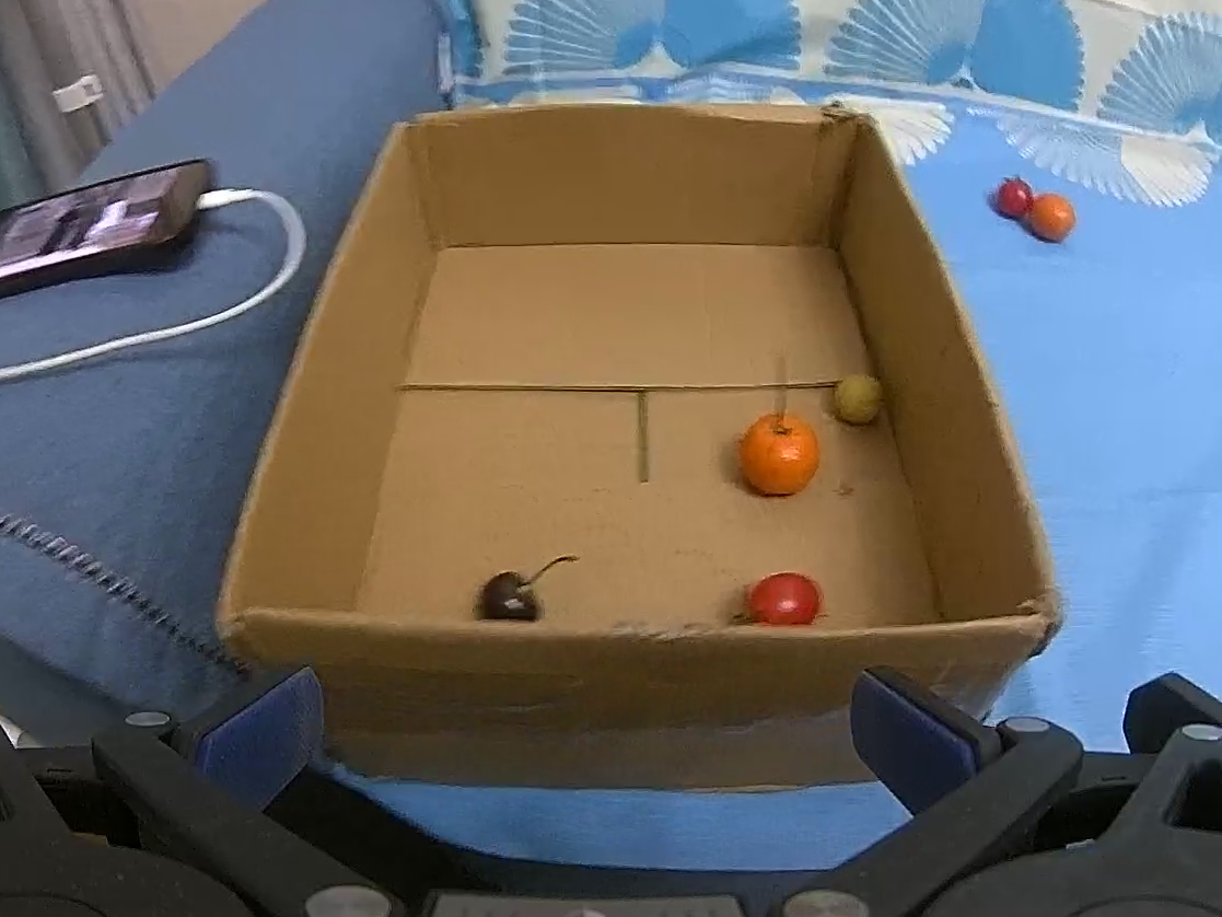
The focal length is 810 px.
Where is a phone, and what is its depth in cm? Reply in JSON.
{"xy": [72, 231], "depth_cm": 33.5}
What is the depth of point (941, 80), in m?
0.67
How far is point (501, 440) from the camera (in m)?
0.43
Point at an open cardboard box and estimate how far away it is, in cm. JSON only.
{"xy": [975, 401], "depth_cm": 30.9}
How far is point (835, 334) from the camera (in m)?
0.46
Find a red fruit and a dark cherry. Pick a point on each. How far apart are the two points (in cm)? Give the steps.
Red fruit: pixel (783, 598), depth ≈ 32.8 cm
Dark cherry: pixel (510, 596), depth ≈ 34.3 cm
Offset in the image plane ≈ 11.4 cm
Depth offset = 34.3 − 32.8 = 1.5 cm
Distance = √(offset in the image plane² + depth offset²) = √(11.4² + 1.5²) = 11.5 cm
